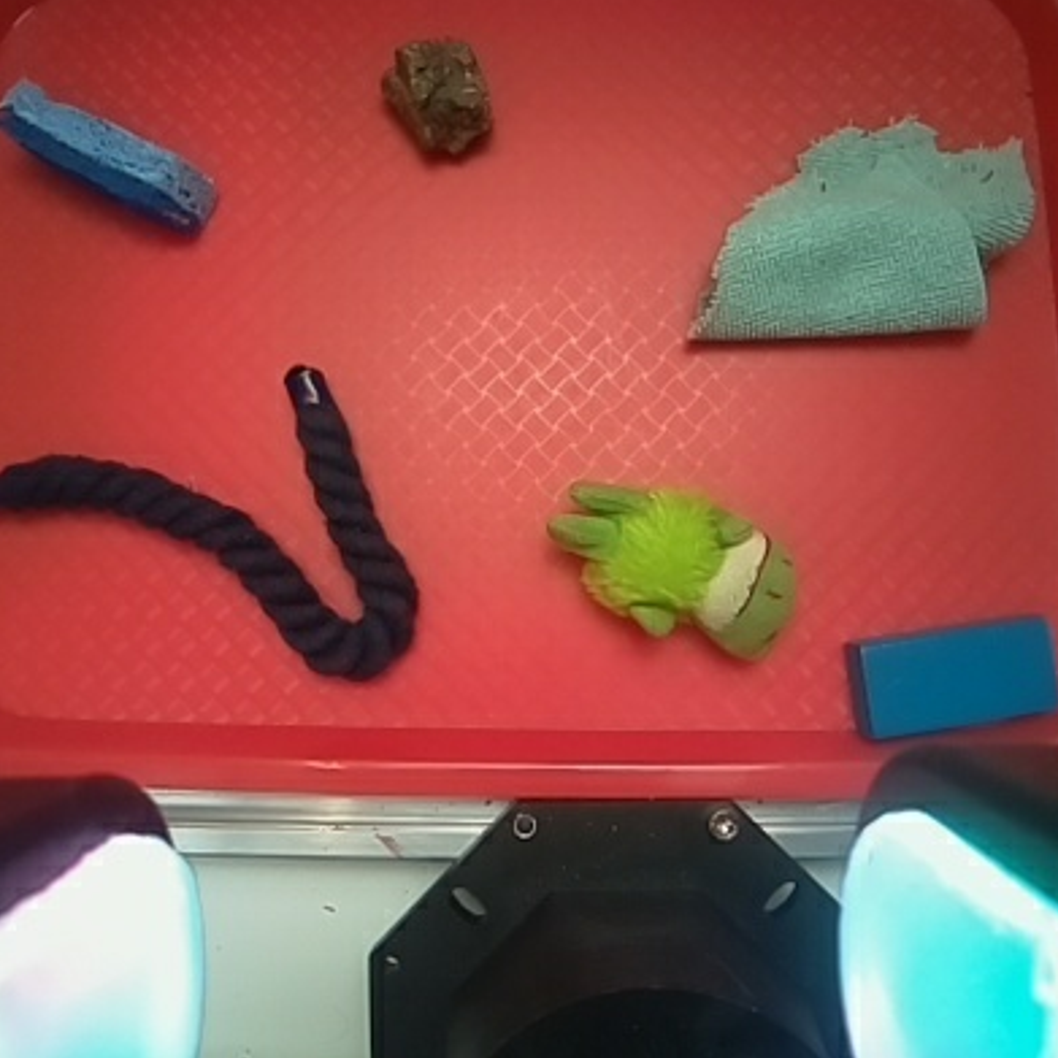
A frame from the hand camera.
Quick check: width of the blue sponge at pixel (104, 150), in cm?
Just about 2.4 cm.
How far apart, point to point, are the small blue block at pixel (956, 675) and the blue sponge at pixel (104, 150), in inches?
It's about 13.3 in.
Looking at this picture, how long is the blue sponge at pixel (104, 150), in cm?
8.0 cm or so.
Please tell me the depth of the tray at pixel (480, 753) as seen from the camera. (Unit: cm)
About 29.3 cm.
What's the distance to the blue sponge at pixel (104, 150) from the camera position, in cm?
I'd estimate 30.2 cm.
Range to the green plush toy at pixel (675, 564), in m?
Looks like 0.290 m.
